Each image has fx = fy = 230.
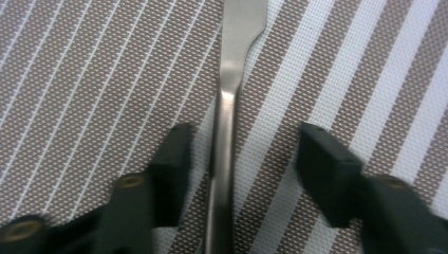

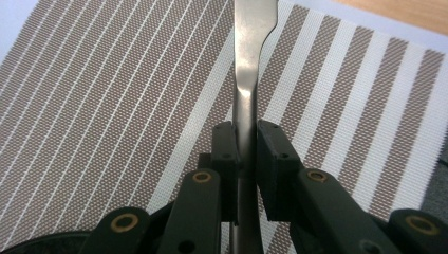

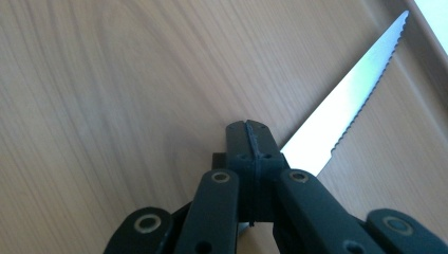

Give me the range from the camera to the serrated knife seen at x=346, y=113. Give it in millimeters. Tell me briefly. 109 millimetres.
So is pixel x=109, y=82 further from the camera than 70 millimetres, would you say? yep
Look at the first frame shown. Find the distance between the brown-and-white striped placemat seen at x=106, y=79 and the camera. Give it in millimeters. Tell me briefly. Estimated at 110 millimetres.
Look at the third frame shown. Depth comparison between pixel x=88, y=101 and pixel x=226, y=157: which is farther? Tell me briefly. Looks like pixel x=88, y=101.
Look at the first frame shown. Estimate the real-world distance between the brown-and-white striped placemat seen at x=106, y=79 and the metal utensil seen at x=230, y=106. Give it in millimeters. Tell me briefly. Close to 61 millimetres.
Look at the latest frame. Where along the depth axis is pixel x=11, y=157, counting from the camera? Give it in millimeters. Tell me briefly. About 118 millimetres.
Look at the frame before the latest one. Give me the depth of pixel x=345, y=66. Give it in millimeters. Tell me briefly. 151 millimetres or so.
